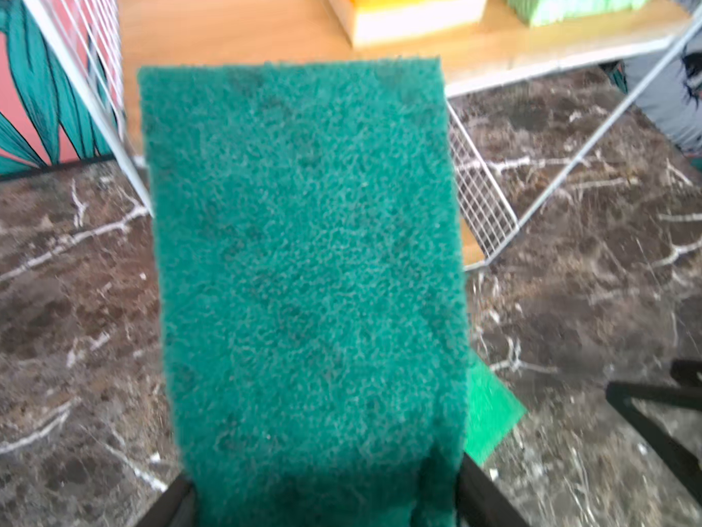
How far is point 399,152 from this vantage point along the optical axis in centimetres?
7.7

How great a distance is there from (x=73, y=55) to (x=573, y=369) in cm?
45.0

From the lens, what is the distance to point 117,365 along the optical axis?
1.064 ft

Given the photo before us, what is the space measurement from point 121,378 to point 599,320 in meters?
0.509

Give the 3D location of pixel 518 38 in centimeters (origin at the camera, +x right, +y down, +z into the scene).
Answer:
(8.4, -10.7, 18.1)

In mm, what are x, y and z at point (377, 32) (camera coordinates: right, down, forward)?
(12, -102, 165)

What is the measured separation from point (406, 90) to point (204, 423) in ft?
0.265

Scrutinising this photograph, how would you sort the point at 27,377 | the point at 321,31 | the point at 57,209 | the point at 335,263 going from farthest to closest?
1. the point at 57,209
2. the point at 27,377
3. the point at 321,31
4. the point at 335,263

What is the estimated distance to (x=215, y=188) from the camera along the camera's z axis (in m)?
0.071

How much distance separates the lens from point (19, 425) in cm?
29.2

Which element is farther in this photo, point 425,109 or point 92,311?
point 92,311

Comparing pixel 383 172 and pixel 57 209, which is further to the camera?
pixel 57 209

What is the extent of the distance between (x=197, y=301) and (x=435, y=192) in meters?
0.056

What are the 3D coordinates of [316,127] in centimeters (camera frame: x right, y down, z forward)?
(-0.8, -2.8, 7.5)

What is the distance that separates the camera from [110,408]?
0.307m

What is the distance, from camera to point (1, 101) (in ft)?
1.198

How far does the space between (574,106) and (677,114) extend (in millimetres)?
183

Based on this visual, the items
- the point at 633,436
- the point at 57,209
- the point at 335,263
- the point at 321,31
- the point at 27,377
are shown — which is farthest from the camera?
the point at 57,209

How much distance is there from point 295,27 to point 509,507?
0.198m

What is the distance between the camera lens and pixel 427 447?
0.078 metres

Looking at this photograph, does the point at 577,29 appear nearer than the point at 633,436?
Yes

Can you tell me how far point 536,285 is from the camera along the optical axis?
0.417 m

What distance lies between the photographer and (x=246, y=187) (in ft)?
0.237
